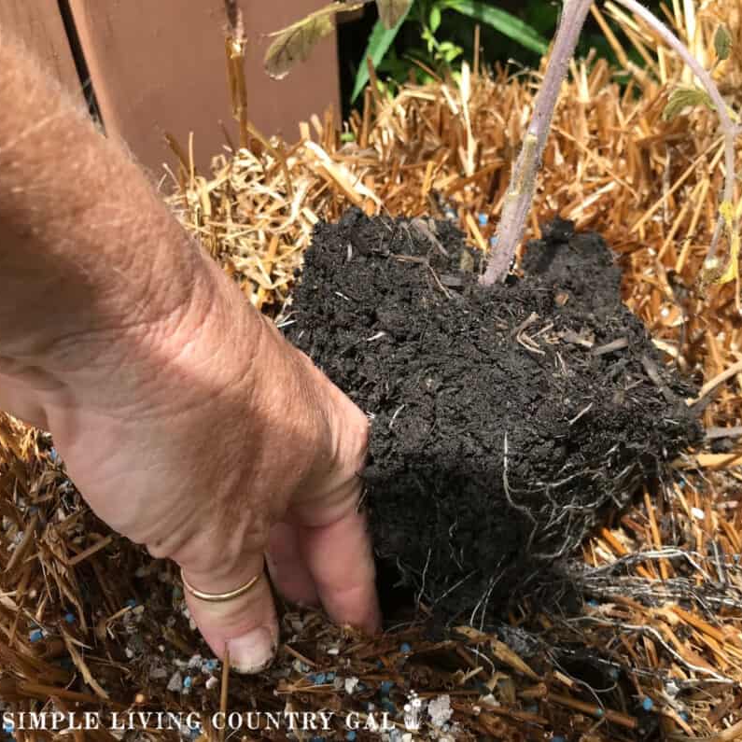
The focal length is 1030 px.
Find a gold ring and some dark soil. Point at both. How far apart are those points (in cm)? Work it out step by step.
Gold ring: pixel (219, 595), depth: about 32.1 cm
Dark soil: pixel (488, 402), depth: about 33.0 cm
Gap in the image plane: about 10.3 cm
Depth gap = 33.0 - 32.1 = 0.9 cm
Total distance = sqrt(gap in the image plane^2 + depth gap^2) = sqrt(10.3^2 + 0.9^2) = 10.3 cm
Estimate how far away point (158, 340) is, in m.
0.26
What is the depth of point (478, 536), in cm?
33.5
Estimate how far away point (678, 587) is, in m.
0.36
